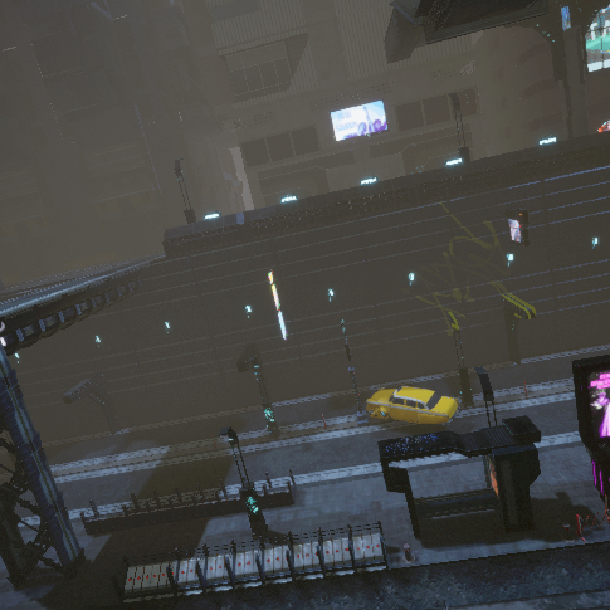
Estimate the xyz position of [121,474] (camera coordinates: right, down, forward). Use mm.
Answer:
(-11349, 10420, 26321)

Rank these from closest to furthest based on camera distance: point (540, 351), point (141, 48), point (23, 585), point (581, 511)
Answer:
point (581, 511), point (23, 585), point (540, 351), point (141, 48)

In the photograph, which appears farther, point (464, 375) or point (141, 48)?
point (141, 48)

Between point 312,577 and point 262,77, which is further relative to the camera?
point 262,77

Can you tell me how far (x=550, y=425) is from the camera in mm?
20967

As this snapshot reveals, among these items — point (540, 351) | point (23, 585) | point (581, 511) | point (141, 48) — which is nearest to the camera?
point (581, 511)

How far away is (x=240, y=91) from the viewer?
129 feet

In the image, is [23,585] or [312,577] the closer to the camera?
[312,577]

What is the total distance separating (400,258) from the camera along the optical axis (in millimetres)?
26932

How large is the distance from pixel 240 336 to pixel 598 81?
119 feet

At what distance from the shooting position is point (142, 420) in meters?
32.3

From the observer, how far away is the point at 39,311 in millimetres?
19182

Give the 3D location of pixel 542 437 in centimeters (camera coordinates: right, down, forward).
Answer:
(1195, 653, 2032)

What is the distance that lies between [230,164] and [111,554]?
53018 millimetres

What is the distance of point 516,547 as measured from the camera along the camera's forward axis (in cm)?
1525

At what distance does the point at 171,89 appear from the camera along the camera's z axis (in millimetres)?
41531

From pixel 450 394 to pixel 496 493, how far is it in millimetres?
9942

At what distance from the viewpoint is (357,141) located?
38969 mm

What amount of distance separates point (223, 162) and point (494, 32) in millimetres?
37030

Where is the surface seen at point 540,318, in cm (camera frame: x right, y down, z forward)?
(1617, 86, 2720)

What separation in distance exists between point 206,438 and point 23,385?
15828mm

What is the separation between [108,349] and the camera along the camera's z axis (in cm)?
3094

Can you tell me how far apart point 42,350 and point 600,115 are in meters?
49.4
